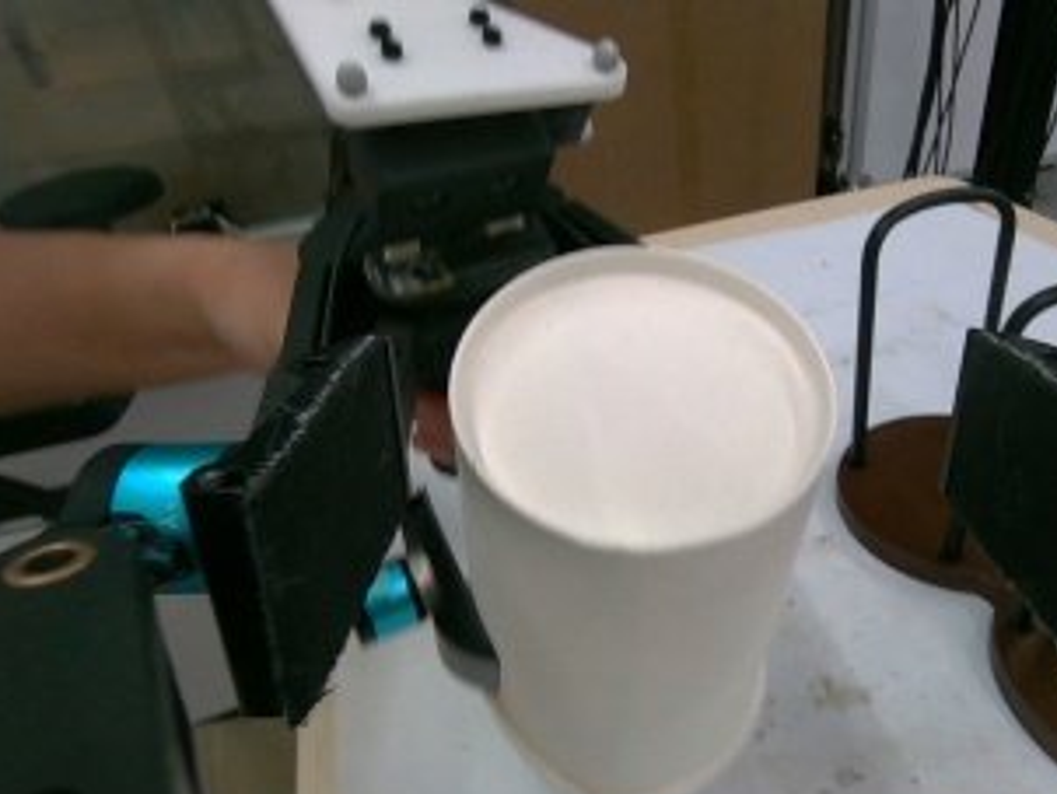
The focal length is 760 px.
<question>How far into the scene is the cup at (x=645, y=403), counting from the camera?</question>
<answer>12.3 centimetres</answer>
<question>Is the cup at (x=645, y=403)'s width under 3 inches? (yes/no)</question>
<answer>yes</answer>
